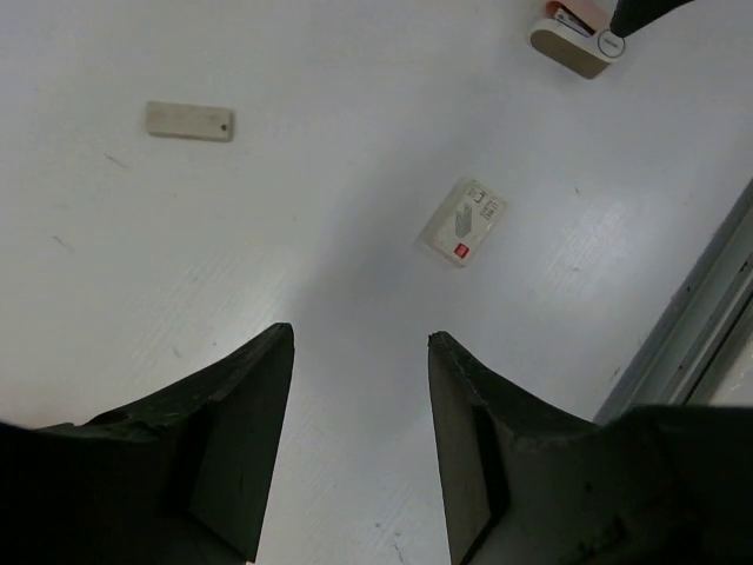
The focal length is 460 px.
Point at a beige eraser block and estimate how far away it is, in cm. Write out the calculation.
Position in the image: (190, 120)
Edge pixels: (145, 117), (233, 125)
Apparent size = √((233 - 145)² + (125 - 117)²) = 88 px
Real size ≈ 5.7 cm
Depth = focal length × real size / apparent size = 460 × 5.7 / 88 = 29.8 cm
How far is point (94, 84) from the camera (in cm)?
30.7
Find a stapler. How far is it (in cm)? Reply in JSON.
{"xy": [573, 33], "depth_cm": 31.7}
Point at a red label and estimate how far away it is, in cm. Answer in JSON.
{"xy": [461, 250], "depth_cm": 31.7}
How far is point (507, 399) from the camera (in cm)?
8.7
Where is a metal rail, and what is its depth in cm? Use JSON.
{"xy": [694, 341], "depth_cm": 35.4}
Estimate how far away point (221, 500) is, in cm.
8.7
